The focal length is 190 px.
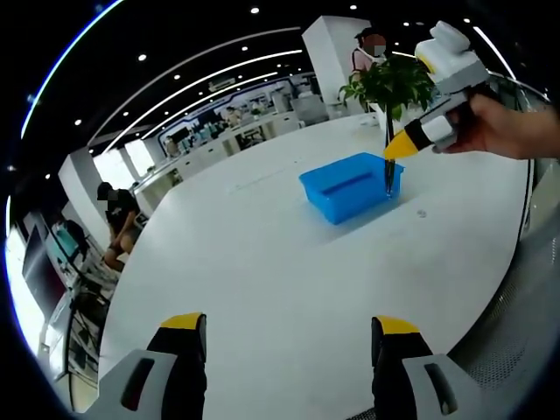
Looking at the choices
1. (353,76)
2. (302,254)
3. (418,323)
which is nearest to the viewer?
(418,323)

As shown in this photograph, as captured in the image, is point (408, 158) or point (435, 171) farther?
point (408, 158)

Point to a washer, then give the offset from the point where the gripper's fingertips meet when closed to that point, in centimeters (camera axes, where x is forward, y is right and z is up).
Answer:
(422,213), offset (13.8, 21.7, 8.1)

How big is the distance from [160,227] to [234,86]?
17.388 ft

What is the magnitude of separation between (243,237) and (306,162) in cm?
32.7

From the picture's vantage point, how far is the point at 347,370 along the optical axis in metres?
0.135

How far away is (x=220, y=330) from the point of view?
208mm

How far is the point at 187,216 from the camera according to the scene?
0.520m

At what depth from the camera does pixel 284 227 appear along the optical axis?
334 millimetres

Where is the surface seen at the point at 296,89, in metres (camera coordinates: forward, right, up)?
(4.361, 0.166, 4.033)

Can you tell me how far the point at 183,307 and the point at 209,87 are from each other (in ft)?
18.123

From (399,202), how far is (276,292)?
258 millimetres

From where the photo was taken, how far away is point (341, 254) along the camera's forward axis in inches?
9.82

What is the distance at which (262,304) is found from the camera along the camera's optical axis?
22.6 centimetres

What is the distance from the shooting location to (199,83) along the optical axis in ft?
10.862

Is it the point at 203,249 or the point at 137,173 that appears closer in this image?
the point at 203,249

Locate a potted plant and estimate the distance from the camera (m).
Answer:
(394,83), 0.408 m

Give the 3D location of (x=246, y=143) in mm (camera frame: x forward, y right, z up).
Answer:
(4250, -1116, 2114)

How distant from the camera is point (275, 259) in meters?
0.281
